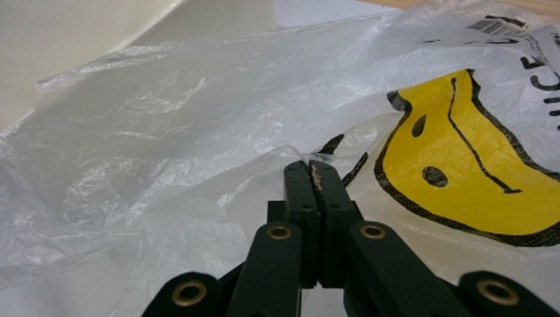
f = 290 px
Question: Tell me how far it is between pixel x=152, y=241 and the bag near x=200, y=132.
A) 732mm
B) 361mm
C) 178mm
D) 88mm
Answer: D

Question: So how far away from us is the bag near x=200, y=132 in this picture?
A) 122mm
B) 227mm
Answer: B

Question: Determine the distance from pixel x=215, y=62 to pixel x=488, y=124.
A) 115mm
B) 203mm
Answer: B

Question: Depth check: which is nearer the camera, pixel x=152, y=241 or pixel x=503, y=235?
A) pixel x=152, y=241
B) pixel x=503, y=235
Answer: B

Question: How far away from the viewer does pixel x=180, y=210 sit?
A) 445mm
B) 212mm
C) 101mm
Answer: B

